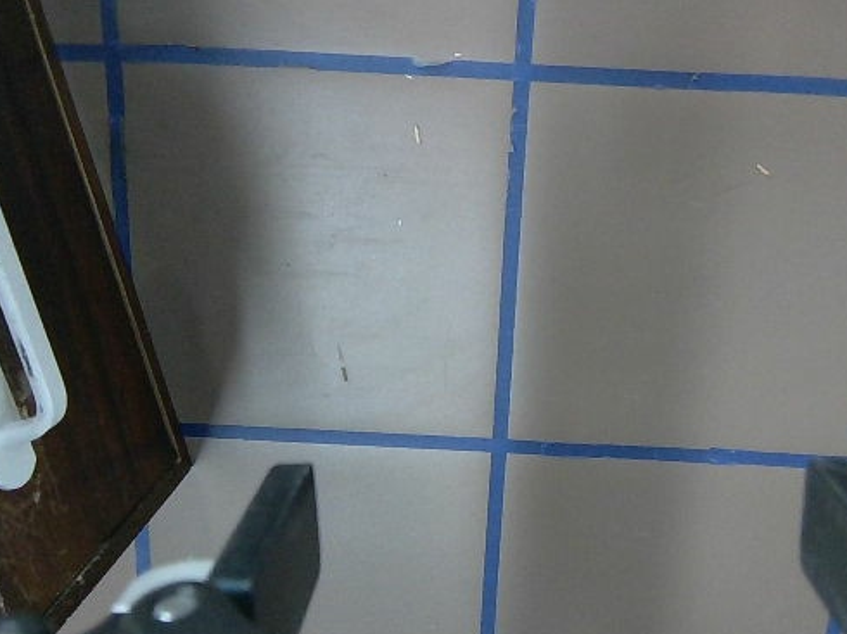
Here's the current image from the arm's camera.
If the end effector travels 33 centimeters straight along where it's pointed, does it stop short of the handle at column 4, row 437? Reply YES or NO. NO.
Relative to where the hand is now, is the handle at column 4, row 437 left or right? Left.
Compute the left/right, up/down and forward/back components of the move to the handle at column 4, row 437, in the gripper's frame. Left: 23.0 centimeters; down: 6.7 centimeters; forward: 17.6 centimeters.
